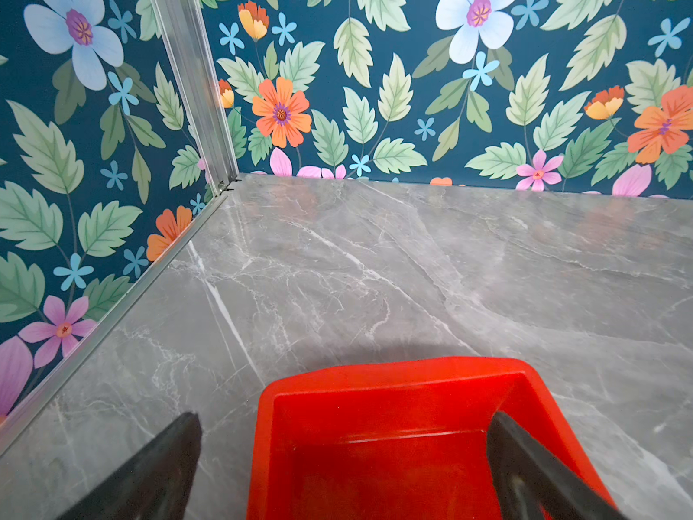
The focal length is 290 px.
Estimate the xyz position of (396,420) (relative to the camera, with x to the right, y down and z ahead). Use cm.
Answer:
(2.8, 8.5, 16.3)

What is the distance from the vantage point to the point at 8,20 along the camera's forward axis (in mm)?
229

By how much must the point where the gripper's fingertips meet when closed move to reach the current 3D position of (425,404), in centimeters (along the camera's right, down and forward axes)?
(4.1, 2.2, 6.0)

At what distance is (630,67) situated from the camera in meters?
0.339

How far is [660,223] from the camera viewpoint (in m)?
0.343

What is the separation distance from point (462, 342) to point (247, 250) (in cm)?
23.3

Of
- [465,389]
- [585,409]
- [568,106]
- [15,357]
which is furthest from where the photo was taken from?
[568,106]

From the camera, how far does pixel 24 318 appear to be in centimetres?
24.6

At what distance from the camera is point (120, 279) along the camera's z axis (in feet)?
1.071

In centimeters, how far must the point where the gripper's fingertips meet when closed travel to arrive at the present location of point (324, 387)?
5.1

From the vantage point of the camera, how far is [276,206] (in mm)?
389

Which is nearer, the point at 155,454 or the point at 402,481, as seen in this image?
the point at 155,454

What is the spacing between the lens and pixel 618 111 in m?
0.364

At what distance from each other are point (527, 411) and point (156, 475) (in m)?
0.150

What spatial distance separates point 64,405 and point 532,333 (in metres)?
0.347

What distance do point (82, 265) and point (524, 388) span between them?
38.2 centimetres

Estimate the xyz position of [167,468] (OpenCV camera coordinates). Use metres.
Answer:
(-0.047, 0.051, 0.077)

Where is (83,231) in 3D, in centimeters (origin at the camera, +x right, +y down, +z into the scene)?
(-26.0, -2.6, 29.0)

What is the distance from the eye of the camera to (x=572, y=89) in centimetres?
36.0

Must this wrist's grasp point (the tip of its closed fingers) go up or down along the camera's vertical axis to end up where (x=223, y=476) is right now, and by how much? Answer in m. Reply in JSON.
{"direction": "down", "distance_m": 0.064}

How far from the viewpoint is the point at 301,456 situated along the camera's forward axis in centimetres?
16.6

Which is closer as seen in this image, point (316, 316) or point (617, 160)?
point (316, 316)

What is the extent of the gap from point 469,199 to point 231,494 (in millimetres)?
380

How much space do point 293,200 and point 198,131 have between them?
0.180m

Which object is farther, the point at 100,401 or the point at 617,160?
the point at 617,160

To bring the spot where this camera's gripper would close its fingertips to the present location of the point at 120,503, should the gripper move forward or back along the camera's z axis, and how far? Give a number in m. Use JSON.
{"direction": "back", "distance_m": 0.033}

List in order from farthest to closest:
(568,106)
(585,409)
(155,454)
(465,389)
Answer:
(568,106), (585,409), (465,389), (155,454)
